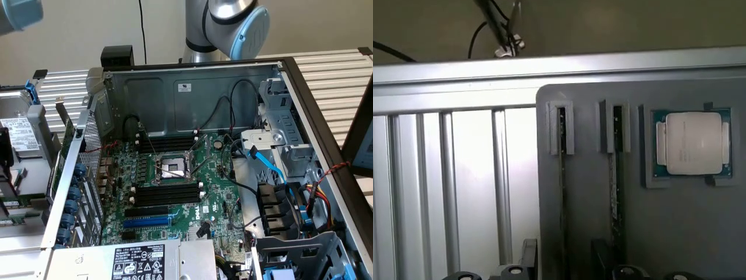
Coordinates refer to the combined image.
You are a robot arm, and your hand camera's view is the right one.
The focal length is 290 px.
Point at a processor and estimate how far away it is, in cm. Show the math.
Location: (691, 144)
Edge pixels: (653, 144), (730, 143)
Apparent size = sqrt((730 - 653)^2 + (144 - 143)^2) = 77 px
Physical size ≈ 5.2 cm
Distance from the camera = focal length * physical size / apparent size = 290 * 5.2 / 77 = 19.6 cm
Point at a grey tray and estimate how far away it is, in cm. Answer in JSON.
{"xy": [719, 239], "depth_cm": 20.6}
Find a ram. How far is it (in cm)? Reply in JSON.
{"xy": [561, 179], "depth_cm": 19.9}
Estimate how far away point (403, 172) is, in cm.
21.6
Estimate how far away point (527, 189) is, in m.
0.215
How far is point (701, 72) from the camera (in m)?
0.216
